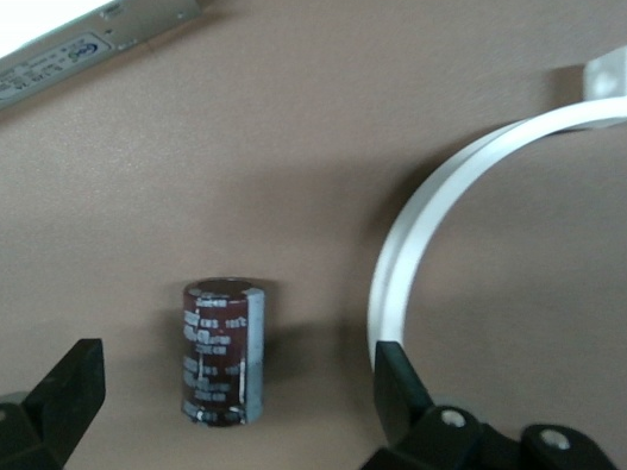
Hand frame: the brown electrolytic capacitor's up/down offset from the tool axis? 8 mm up
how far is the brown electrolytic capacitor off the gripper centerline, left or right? 5 mm to the left
